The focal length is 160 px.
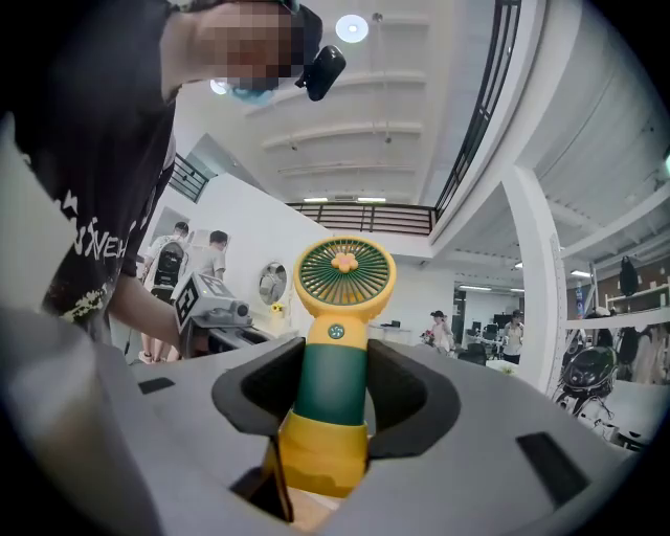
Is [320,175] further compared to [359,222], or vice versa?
[320,175]

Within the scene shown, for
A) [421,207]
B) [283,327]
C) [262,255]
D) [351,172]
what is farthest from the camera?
[351,172]

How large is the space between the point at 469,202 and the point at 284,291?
2621 millimetres

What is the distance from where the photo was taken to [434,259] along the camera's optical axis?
308.3 cm

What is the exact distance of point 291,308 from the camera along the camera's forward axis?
1955 millimetres

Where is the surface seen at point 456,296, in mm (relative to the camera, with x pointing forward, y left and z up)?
(4832, -4377, -1132)

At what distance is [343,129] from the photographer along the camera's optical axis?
13.119ft

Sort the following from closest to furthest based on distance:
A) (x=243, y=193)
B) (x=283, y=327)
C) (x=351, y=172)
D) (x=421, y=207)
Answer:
1. (x=283, y=327)
2. (x=243, y=193)
3. (x=421, y=207)
4. (x=351, y=172)

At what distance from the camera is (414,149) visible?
13.404 feet

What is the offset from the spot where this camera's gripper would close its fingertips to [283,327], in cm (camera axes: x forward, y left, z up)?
(165.1, 59.4, -67.6)

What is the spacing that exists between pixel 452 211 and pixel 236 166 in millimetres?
7125

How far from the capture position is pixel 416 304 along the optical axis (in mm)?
3938

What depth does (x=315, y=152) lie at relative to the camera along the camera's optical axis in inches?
203.06

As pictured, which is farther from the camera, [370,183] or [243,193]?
[370,183]

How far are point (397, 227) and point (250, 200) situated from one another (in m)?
3.161

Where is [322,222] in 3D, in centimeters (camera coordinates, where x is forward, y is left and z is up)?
(413.1, 30.2, 113.1)

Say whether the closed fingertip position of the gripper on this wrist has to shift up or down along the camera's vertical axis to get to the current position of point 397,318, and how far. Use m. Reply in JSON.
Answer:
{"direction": "down", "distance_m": 1.378}

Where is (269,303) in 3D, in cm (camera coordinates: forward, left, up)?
(202.1, 86.7, -50.8)

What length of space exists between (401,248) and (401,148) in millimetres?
3574

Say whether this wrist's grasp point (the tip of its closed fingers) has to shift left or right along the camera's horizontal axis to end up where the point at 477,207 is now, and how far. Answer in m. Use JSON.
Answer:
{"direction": "right", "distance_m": 1.621}

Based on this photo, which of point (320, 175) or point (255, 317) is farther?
point (320, 175)

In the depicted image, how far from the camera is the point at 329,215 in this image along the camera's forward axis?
412.5cm

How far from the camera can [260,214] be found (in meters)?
2.506

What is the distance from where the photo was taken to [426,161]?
359.7 cm

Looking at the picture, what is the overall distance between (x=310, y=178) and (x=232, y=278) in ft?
19.419

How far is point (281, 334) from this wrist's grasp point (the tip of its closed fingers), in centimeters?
162.7

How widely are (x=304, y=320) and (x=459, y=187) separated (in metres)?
2.630
